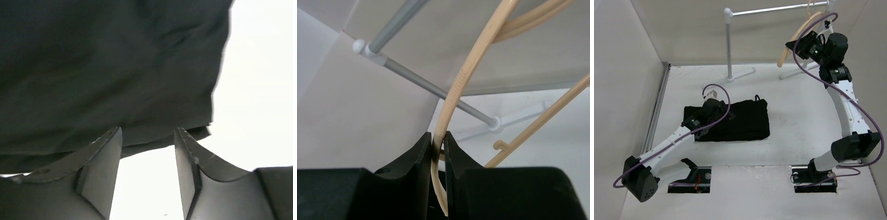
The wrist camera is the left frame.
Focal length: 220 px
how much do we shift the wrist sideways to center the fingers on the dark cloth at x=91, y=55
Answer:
2.3 inches left
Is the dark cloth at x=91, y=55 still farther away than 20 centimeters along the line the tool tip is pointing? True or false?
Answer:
false
